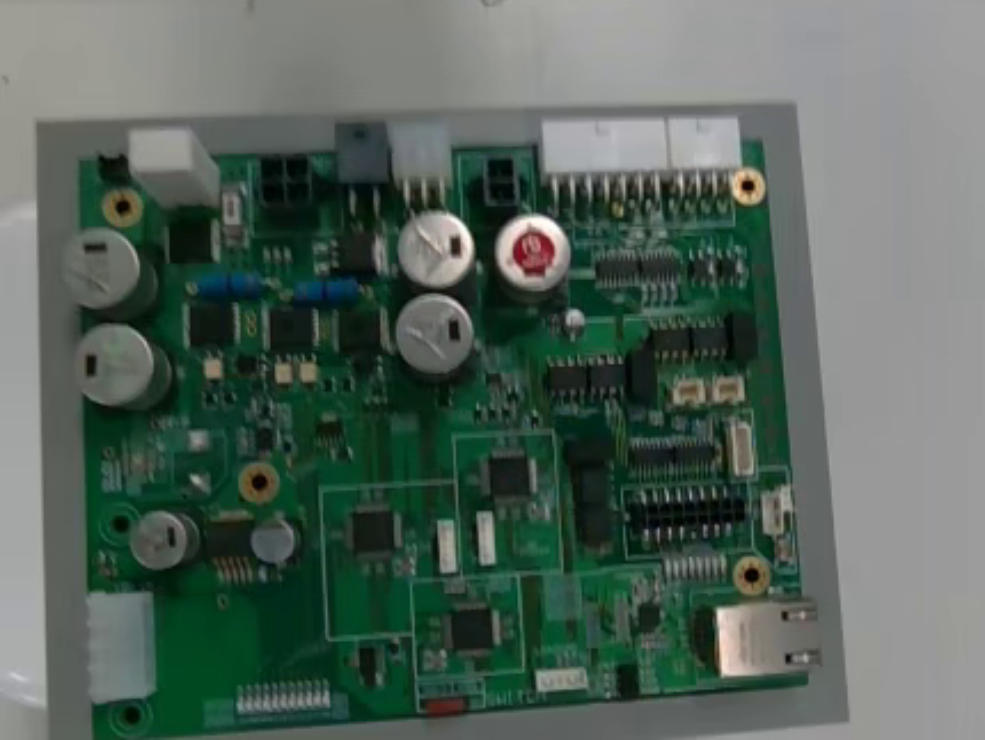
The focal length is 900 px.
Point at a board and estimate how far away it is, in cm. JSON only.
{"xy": [624, 475], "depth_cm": 22.4}
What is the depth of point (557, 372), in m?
0.223
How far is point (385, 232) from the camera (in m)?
0.219
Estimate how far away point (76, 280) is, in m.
0.205
